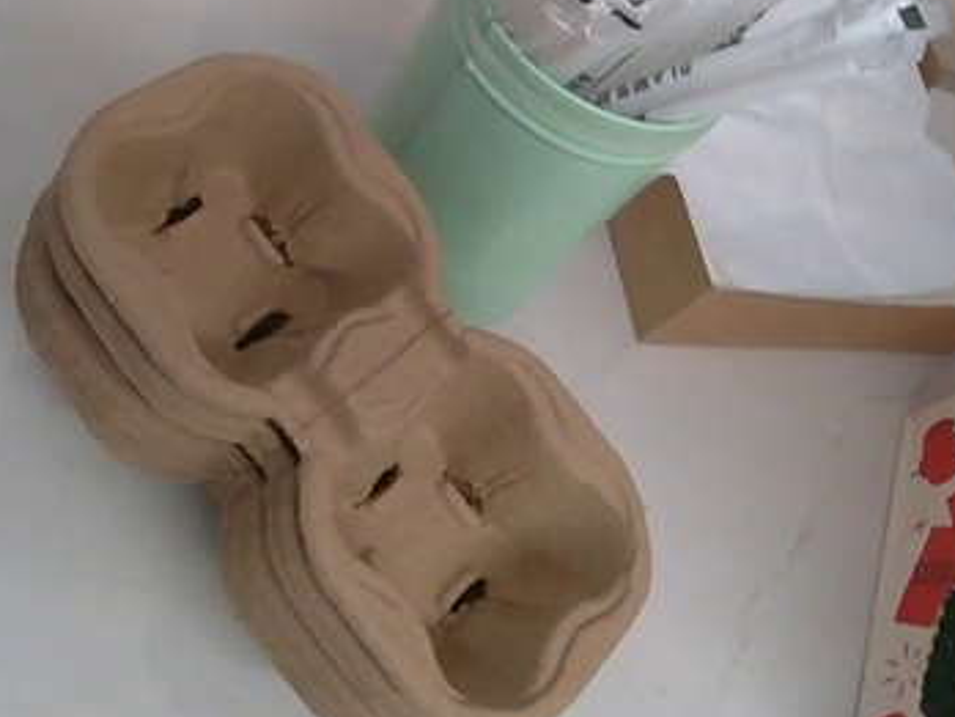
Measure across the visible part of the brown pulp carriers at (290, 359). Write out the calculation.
Real span ≈ 21.3 cm
Edges: (101, 111), (561, 713)
Span in pixels = √((561 − 101)² + (713 − 111)²) = 758 px
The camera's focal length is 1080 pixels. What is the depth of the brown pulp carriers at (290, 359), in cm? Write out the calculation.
Distance from the camera = focal length × real span / span in pixels = 1080 × 21.3 / 758 = 30.3 cm
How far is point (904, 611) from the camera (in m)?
0.457
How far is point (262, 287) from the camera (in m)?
0.361
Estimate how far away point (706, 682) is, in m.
0.425
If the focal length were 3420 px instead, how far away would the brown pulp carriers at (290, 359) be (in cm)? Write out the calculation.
Distance from the camera = focal length × real span / span in pixels = 3420 × 21.3 / 758 = 96.1 cm
